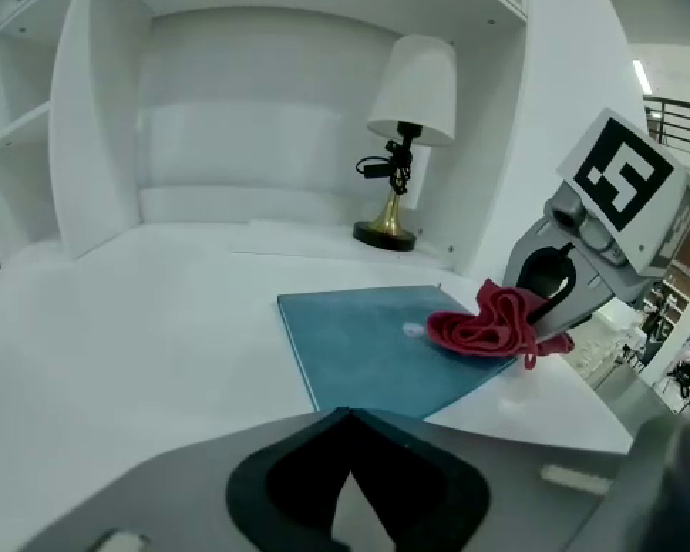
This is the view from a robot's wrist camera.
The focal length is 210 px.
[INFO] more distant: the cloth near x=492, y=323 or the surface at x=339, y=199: surface at x=339, y=199
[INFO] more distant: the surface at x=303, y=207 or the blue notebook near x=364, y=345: surface at x=303, y=207
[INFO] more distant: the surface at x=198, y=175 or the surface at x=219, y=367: surface at x=198, y=175
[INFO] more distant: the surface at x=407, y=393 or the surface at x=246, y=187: surface at x=246, y=187
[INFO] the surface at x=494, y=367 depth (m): 0.155
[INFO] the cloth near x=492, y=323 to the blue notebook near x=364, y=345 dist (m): 0.105
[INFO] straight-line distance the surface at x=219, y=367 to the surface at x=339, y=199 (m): 0.449
